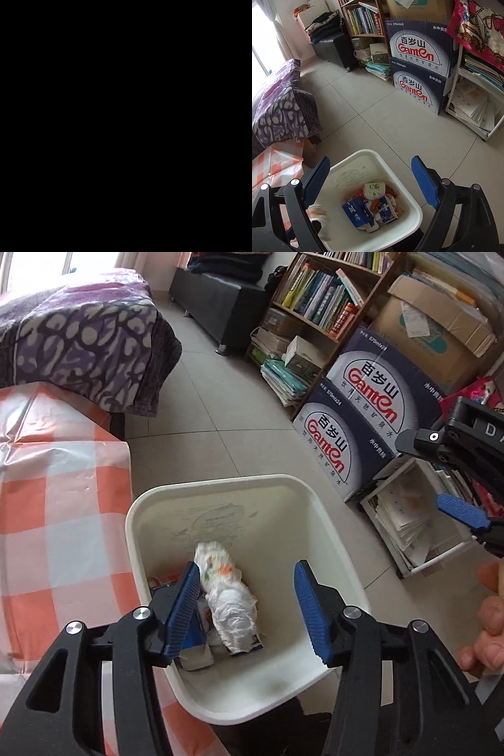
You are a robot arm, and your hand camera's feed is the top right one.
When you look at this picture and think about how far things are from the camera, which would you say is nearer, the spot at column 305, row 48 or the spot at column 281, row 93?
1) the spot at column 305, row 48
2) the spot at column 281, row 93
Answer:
2)
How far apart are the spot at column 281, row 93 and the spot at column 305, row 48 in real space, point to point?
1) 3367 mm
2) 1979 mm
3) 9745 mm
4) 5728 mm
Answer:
2)
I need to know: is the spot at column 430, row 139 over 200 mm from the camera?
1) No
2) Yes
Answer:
2)
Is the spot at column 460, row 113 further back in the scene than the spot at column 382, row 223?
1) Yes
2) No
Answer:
1)
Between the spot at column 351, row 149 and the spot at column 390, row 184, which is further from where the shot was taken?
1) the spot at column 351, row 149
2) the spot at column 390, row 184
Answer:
1)
